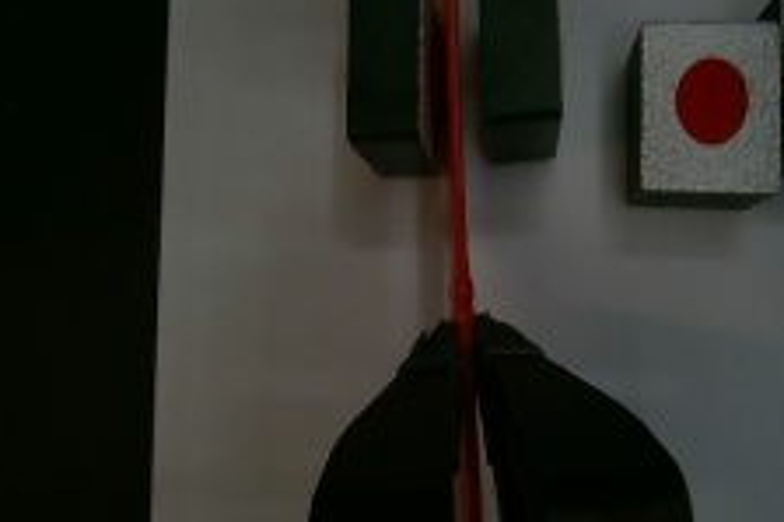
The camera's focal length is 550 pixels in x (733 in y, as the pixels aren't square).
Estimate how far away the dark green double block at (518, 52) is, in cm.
12.1
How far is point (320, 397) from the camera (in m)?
0.159
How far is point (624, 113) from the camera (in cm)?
15.3
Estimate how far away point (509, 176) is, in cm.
15.6
